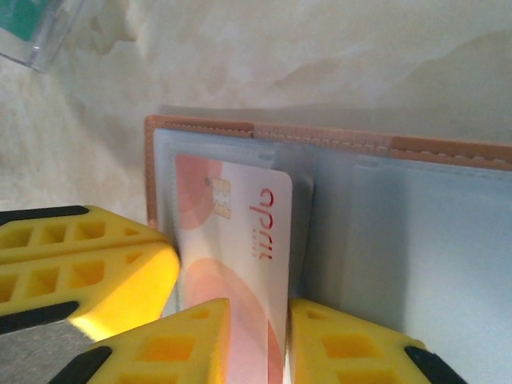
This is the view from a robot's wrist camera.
Is the gripper lined up with the credit card at pixel (232,232) to within 5 centimetres? Answer yes or no.
yes
Along the direction of approach, how far does the credit card at pixel (232,232) lie ahead of the tips in centimetres? Digits only.
1.8
